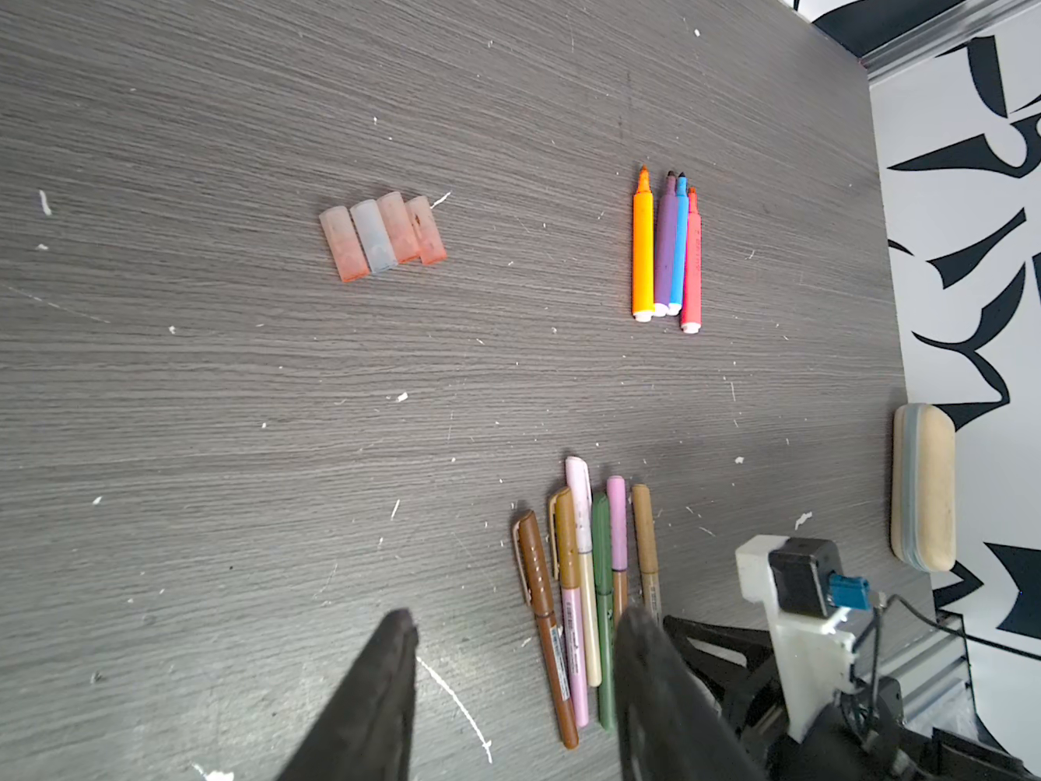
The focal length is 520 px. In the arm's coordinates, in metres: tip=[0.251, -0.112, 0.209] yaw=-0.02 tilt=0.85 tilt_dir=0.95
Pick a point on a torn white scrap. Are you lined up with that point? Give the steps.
Torn white scrap: pixel (485, 742)
Going straight down, the gripper lands at: (287, 529)
Error right in the image ~ 0.118 m
Error up in the image ~ -0.119 m
Image right, in the arm's axes = (cos(yaw), sin(yaw)) = (cos(-0.02), sin(-0.02)) = (1.000, -0.020)
Image up, in the arm's axes = (-sin(yaw), cos(yaw)) = (0.020, 1.000)
Move = error right * image right + error up * image up = 0.118 * (1.000, -0.020) + (-0.119) * (0.020, 1.000) = (0.116, -0.121) m
New position = tip + move = (0.251, -0.112) + (0.116, -0.121) = (0.367, -0.233) m
Distance to move = sqrt(0.116**2 + (-0.121)**2) = 0.168 m
Lined up (within 0.02 m)? 0.168 >= 0.02, so no
